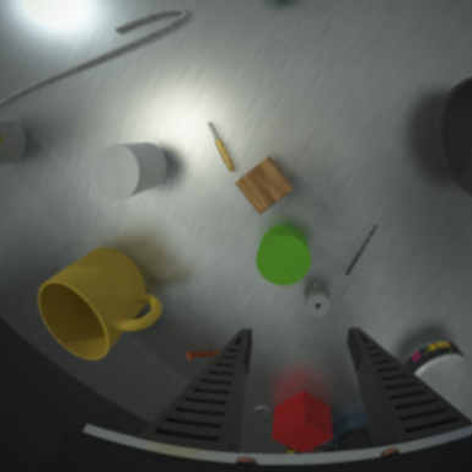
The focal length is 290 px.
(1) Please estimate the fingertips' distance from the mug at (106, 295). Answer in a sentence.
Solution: The separation between the fingertips and the mug at (106, 295) measures 19.3 cm.
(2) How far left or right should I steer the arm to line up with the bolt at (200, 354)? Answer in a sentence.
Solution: The arm's lateral step to align the jaws with the bolt at (200, 354) is 9.9 cm to the left.
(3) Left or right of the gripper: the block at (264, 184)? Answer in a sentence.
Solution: To reach the block at (264, 184), the hand has to go left.
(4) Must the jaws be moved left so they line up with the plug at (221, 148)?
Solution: yes
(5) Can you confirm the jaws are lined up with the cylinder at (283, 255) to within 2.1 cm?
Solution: yes
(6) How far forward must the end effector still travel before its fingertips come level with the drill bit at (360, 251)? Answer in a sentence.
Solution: The remaining forward travel before the fingers are even with the drill bit at (360, 251) is 14.2 cm.
